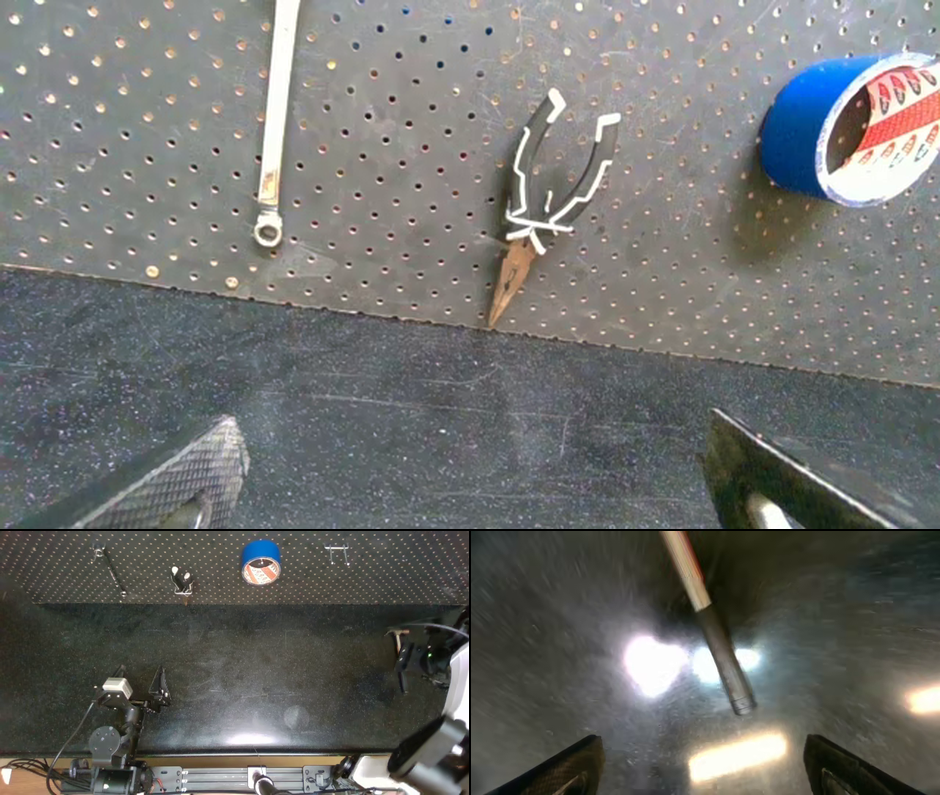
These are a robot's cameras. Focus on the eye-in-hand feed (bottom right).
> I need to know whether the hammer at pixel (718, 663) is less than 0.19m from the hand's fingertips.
Yep.
